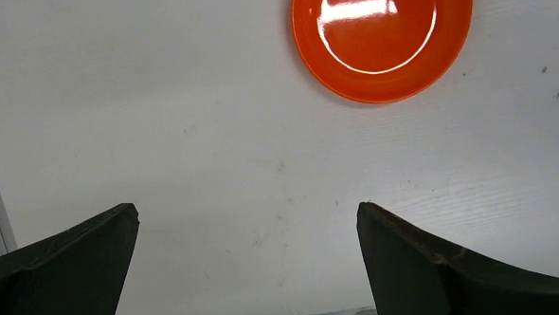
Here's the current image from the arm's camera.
From the look of it, the orange plate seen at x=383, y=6 is 12 in from the camera.
Relative to my fingers, the orange plate is on my right.
